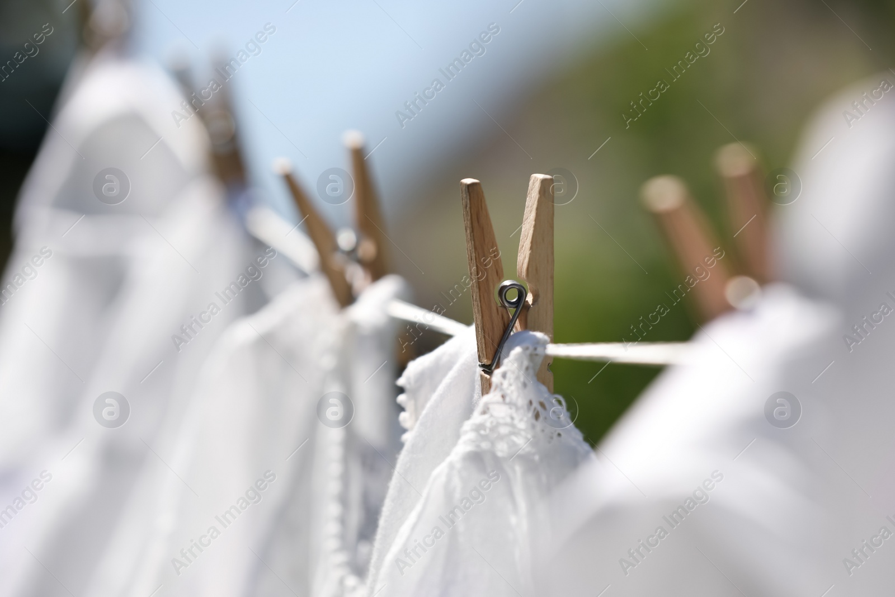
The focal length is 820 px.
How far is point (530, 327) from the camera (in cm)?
24.2
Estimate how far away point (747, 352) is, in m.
0.337
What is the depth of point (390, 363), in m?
0.316
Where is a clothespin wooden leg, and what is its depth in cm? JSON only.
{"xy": [483, 275], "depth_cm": 23.1}
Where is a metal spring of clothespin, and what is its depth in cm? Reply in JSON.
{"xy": [512, 319], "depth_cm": 23.6}
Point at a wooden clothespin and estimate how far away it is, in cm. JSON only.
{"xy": [494, 269], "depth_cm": 23.3}
